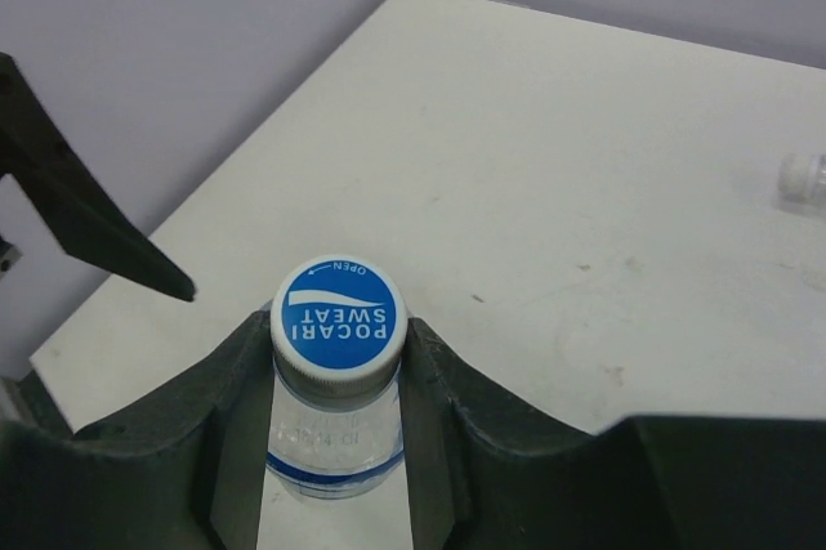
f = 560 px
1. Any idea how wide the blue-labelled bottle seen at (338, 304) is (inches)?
The estimated width of the blue-labelled bottle seen at (338, 304) is 1.0 inches.
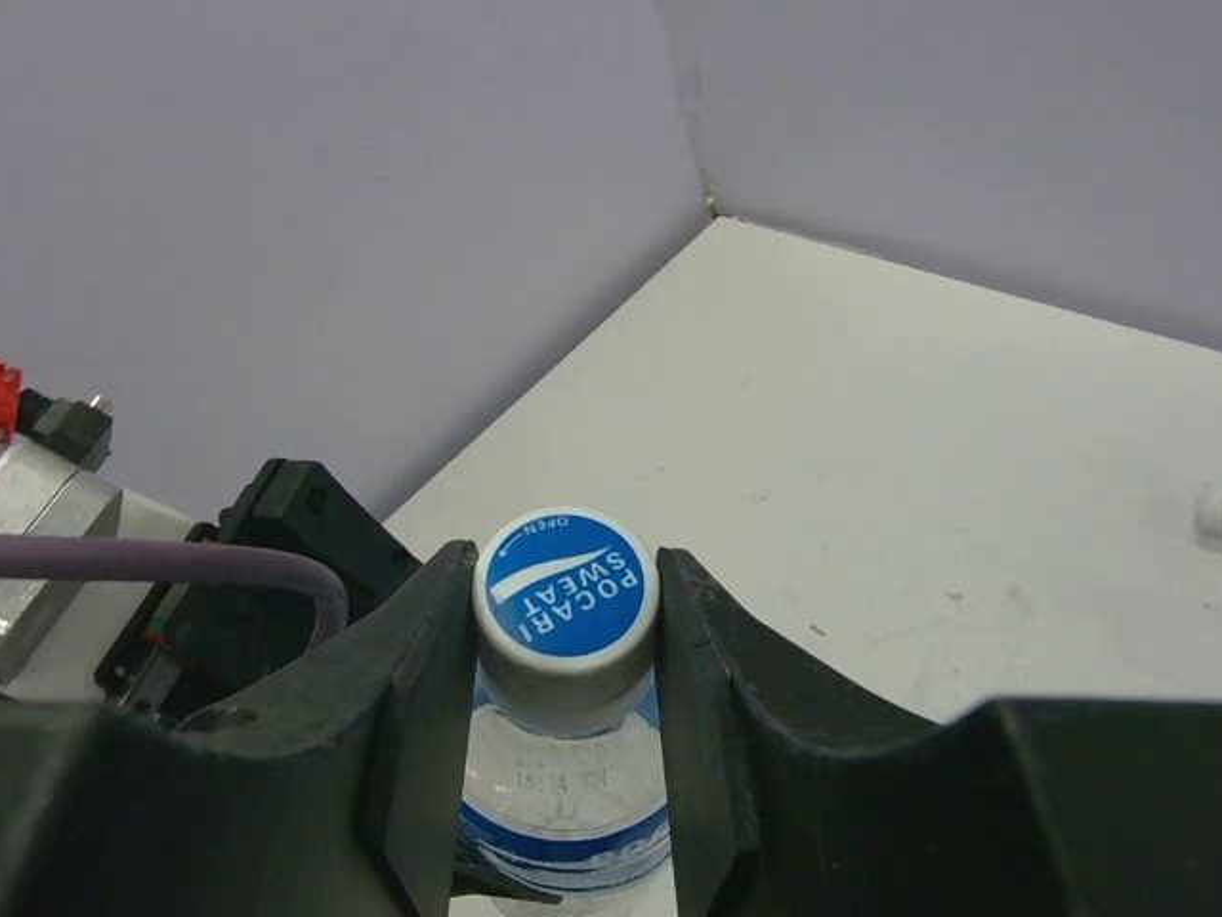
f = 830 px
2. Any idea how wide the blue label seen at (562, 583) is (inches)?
The estimated width of the blue label seen at (562, 583) is 0.9 inches.
